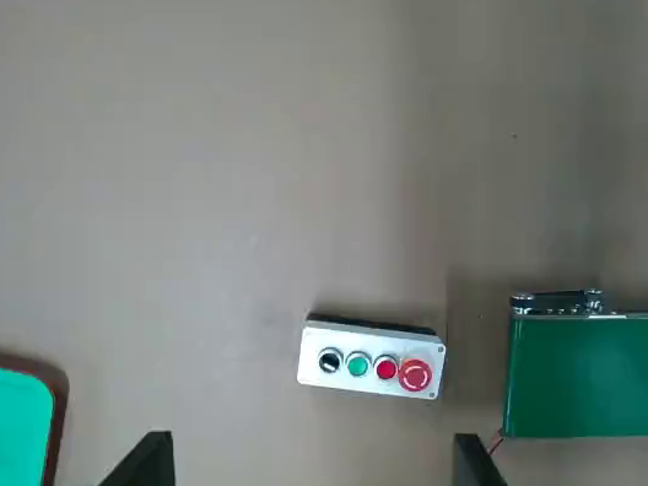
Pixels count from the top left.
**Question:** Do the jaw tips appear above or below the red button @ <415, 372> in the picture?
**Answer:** below

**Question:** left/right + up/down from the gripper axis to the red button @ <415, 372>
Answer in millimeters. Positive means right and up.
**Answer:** [86, -97]

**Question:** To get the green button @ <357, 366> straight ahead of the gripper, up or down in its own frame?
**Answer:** down

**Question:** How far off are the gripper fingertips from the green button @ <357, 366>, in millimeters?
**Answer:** 401

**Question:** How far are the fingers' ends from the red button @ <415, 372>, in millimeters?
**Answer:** 405

